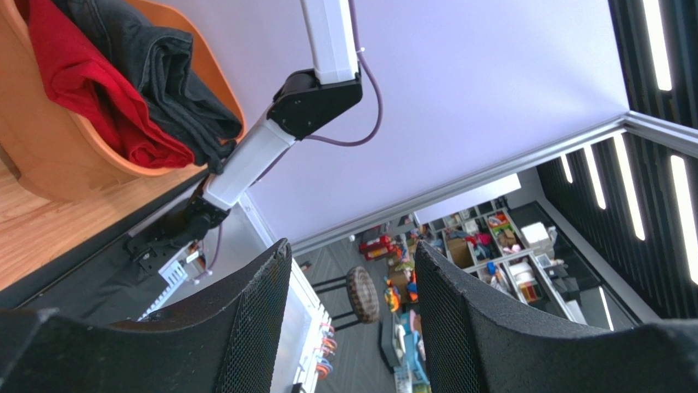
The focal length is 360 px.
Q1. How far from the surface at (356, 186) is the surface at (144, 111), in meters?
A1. 0.571

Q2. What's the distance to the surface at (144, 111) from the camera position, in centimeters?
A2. 40.4

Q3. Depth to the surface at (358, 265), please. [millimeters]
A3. 4065

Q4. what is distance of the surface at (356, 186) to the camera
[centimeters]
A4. 91.2

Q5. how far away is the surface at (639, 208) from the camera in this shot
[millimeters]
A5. 3308

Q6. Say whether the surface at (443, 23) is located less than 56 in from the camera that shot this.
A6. Yes

